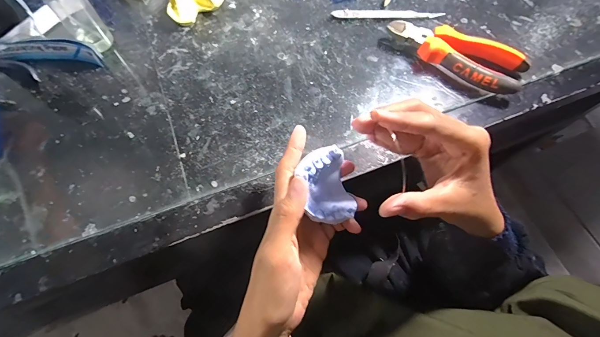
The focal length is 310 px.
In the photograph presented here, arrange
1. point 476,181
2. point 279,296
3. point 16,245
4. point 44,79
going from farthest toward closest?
point 44,79, point 16,245, point 476,181, point 279,296

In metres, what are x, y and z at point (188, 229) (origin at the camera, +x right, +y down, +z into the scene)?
(-0.101, 0.054, 0.280)

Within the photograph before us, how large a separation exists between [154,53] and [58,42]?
0.10 m

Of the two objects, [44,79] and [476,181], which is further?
[44,79]

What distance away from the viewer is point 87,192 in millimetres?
289

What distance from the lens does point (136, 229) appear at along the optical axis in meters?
0.28

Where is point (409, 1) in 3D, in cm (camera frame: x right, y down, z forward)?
(14.0, -21.4, 38.4)

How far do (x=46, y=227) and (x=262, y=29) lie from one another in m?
0.30

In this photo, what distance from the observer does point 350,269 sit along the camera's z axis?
0.41m

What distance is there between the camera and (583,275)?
3.082 feet

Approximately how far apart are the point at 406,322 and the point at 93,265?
27.8 centimetres

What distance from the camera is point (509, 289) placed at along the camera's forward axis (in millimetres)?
282

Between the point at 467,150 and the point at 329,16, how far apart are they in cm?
25.0

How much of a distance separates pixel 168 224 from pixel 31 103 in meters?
0.20

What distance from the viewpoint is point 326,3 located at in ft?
1.25

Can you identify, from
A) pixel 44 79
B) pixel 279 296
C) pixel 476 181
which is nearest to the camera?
pixel 279 296

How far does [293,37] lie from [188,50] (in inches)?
4.88

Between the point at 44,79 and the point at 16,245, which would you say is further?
the point at 44,79

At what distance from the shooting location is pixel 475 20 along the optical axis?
1.235 feet

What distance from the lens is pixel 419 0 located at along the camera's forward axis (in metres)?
0.38

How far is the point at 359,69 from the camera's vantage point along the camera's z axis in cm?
34.5

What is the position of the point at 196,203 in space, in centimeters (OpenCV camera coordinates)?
(-9.6, 3.2, 28.9)

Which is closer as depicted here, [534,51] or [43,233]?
[43,233]
